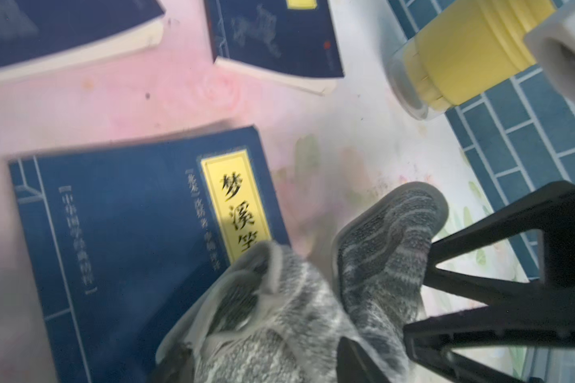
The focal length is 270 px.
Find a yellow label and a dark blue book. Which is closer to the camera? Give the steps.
Yellow label: at (234, 193), depth ≈ 16.7 cm
Dark blue book: at (272, 32), depth ≈ 24.1 cm
Compare the depths: 16.7 < 24.1
Closer to the camera: yellow label
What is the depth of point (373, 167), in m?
0.288
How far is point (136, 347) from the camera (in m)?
0.122
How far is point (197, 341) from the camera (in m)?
0.107
